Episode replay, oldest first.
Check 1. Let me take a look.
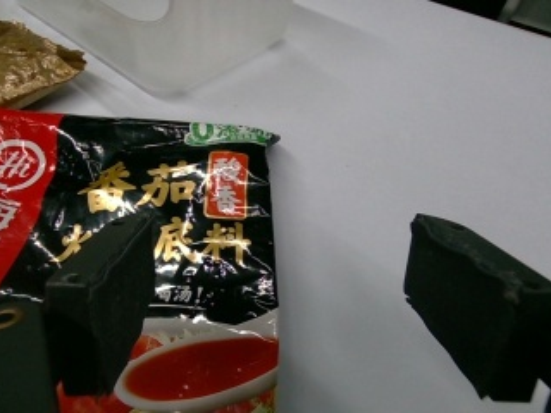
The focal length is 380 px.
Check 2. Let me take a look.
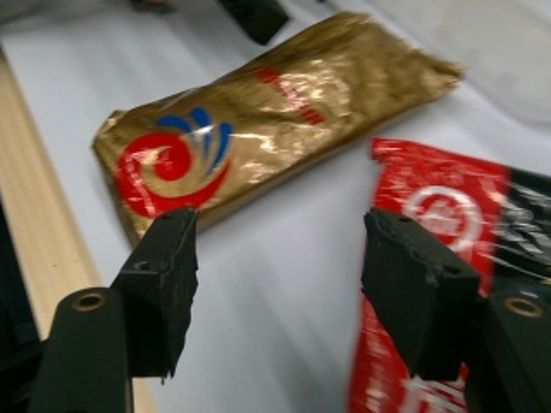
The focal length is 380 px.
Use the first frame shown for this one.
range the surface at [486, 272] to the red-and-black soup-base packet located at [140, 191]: 12.2 centimeters
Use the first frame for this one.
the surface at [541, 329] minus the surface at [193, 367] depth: -4.5 centimeters
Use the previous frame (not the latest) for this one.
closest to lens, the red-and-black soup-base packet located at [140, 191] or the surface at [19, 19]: the red-and-black soup-base packet located at [140, 191]
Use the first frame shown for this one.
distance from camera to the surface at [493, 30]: 33.2 centimeters
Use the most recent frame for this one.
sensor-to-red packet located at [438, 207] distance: 15.0 centimeters
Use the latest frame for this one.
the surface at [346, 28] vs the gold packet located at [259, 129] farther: the surface at [346, 28]
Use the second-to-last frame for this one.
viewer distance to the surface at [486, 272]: 7.1 centimeters
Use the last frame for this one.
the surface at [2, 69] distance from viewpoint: 26.3 centimeters
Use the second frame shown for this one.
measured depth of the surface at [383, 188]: 15.2 centimeters
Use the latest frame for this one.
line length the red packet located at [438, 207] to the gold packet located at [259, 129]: 8.2 centimeters
